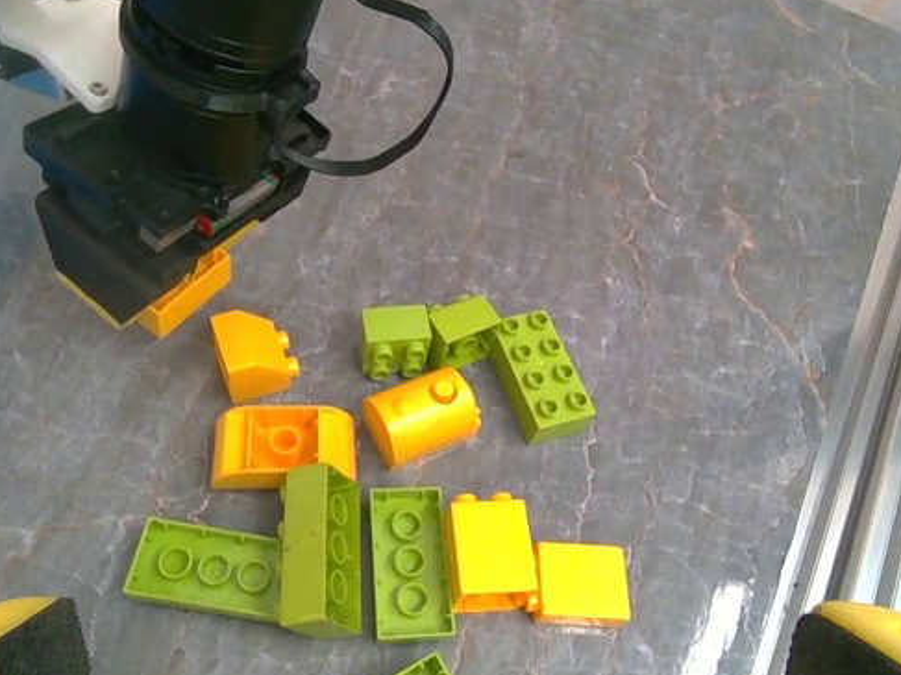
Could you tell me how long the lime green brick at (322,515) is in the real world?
0.067 meters.
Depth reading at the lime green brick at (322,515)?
0.287 meters.
